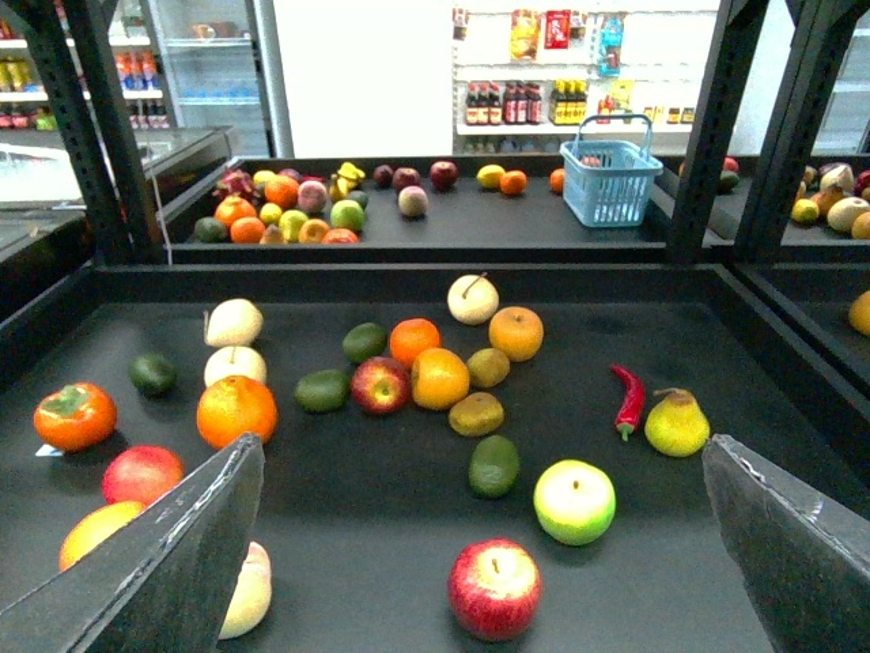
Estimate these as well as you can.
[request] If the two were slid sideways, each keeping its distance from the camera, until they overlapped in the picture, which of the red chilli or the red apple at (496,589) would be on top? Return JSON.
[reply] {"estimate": "the red apple"}
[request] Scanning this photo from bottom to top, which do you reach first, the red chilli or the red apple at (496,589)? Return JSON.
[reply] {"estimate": "the red apple"}
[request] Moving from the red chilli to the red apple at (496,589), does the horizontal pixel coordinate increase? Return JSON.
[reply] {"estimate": "no"}
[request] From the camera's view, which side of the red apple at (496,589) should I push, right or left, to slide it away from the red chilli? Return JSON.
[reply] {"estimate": "right"}
